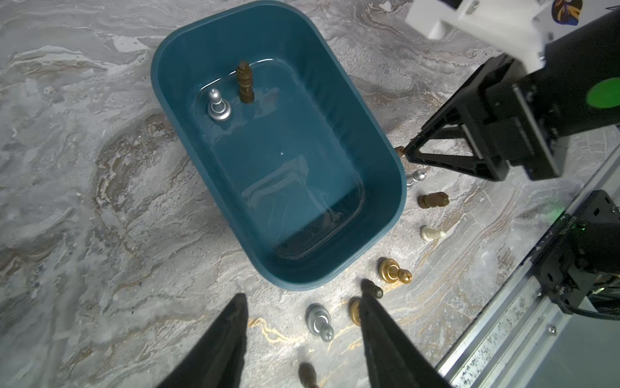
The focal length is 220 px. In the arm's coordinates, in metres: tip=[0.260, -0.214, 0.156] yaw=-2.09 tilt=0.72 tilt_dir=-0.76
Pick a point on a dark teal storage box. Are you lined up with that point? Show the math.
Dark teal storage box: at (167, 90)
Spot straight below the gripper: (278, 265)
Error right in the picture ≈ -0.107 m
Error up in the picture ≈ 0.146 m
Picture right, in the arm's axes = (cos(yaw), sin(yaw)) = (cos(-2.09), sin(-2.09)) = (-0.496, -0.868)
Picture up, in the arm's axes = (-sin(yaw), cos(yaw)) = (0.868, -0.496)
Move = error right · picture right + error up · picture up = -0.107 · (-0.496, -0.868) + 0.146 · (0.868, -0.496) = (0.180, 0.020) m
Target = tip + move = (0.260, -0.214) + (0.180, 0.020) = (0.440, -0.194) m
Distance to move = √(0.180² + 0.020²) = 0.181 m
Lined up (within 0.02 m)? 0.181 ≥ 0.02, so no
